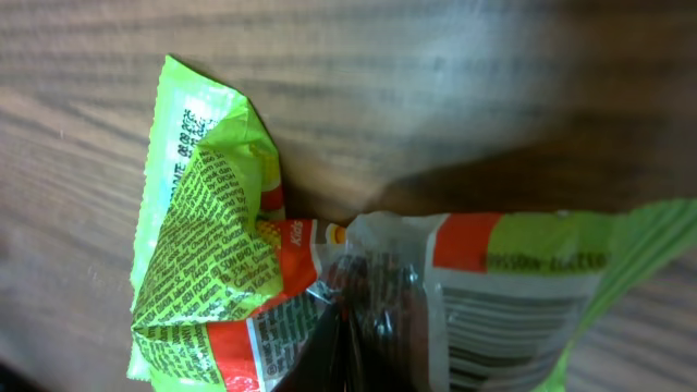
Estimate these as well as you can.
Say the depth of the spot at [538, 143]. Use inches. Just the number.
2.6

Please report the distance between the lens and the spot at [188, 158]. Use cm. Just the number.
10.0

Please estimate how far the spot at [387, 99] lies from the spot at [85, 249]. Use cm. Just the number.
17.7

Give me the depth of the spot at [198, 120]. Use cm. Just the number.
9.6

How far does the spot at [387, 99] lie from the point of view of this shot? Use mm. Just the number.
75

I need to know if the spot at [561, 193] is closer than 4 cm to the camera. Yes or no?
No

